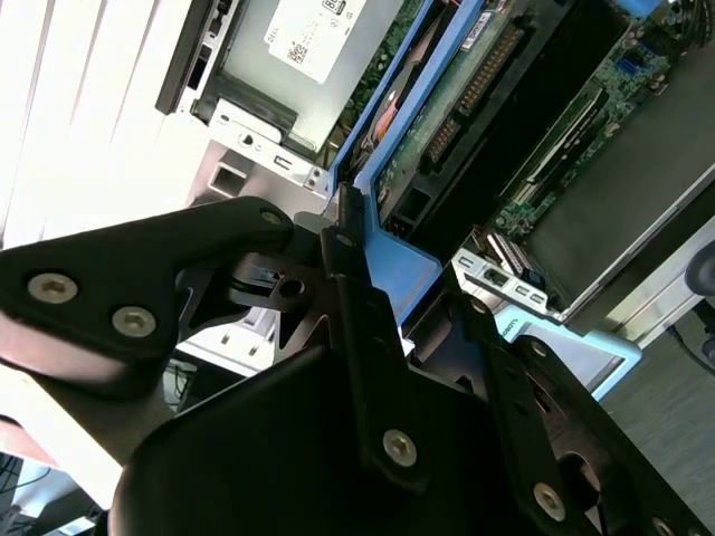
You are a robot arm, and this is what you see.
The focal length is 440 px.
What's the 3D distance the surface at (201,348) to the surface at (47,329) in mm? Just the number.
560
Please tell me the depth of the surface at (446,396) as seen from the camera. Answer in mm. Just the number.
89
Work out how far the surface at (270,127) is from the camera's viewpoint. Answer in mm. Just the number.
276
